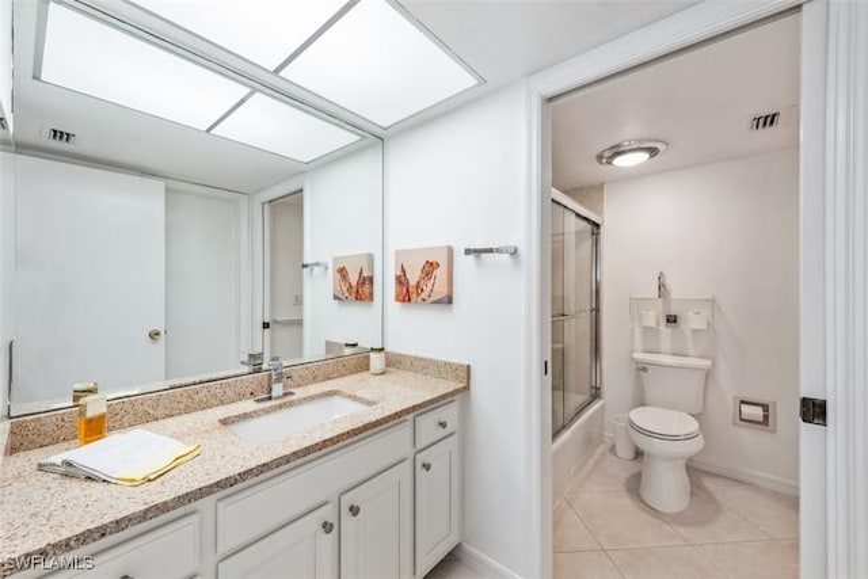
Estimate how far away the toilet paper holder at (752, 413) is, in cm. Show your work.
Opposite edges: (733, 410), (775, 417)
Actual size ~ 29.9 cm
Size in pixels = sqrt((775 - 733)**2 + (417 - 410)**2) = 43 px
Focal length ~ 340 px
Depth = focal length * actual size / size in pixels = 340 * 29.9 / 43 = 236.4 cm
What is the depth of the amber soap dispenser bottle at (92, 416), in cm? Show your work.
Opposite edges: (91, 394), (91, 442)
Actual size ~ 14.2 cm
Size in pixels = 442 - 394 = 48 px
Depth = focal length * actual size / size in pixels = 340 * 14.2 / 48 = 100.6 cm
